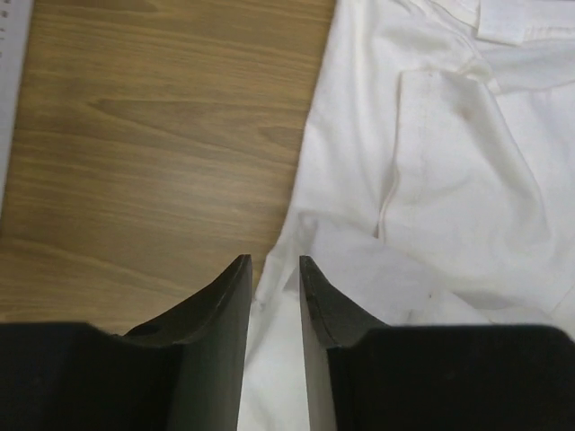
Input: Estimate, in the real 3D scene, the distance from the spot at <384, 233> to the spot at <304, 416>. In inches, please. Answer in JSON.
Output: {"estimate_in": 5.3}
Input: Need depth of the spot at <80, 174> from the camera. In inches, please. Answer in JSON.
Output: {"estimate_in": 9.9}
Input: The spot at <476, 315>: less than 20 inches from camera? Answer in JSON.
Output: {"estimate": true}
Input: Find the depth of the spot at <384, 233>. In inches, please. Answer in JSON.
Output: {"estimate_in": 9.7}
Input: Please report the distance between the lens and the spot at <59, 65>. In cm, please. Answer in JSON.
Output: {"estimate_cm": 24.7}
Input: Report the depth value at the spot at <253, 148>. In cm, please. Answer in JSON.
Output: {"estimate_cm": 24.6}
